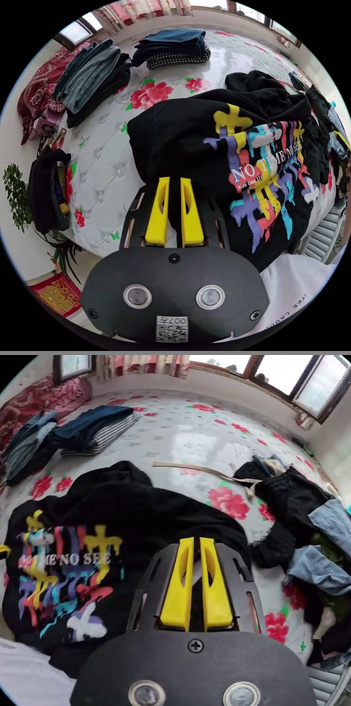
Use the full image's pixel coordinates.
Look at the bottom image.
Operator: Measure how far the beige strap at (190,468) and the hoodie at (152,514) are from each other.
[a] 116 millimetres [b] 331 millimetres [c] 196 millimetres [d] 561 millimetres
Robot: [b]
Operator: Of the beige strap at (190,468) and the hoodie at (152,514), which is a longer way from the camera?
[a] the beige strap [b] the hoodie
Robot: [a]
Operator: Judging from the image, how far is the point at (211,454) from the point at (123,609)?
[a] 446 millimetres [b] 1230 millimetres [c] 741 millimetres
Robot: [c]
